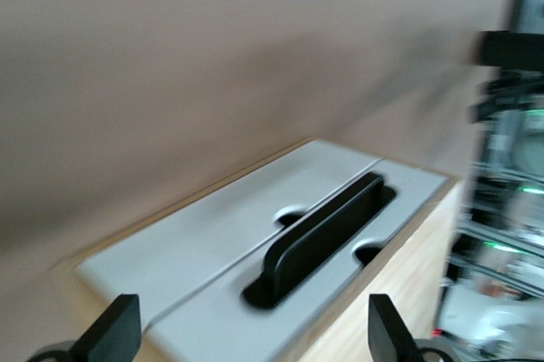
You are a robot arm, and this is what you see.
The horizontal offset in the image from the tool tip to the handle at [321, 233] is 4cm to the right.
The forward distance from the fingertips along the approach axis to the handle at [321, 233] is 14cm.
